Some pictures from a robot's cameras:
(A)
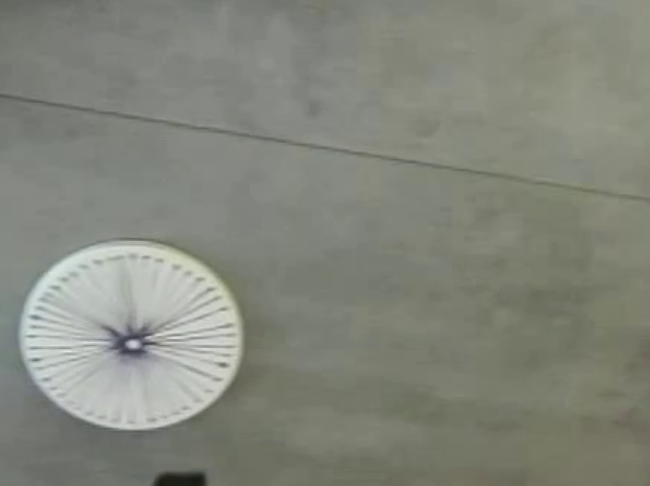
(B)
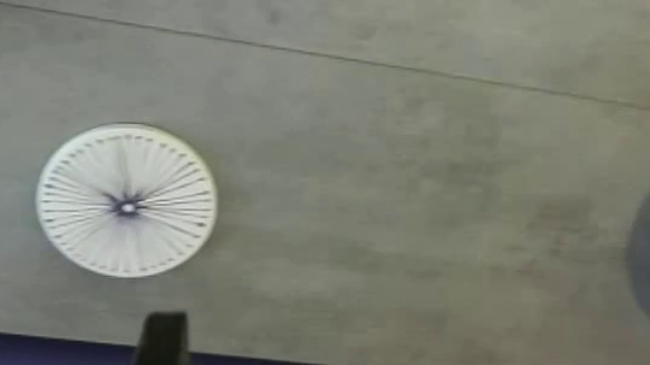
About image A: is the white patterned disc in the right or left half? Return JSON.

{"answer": "left"}

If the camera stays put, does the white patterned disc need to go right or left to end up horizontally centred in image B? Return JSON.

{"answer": "right"}

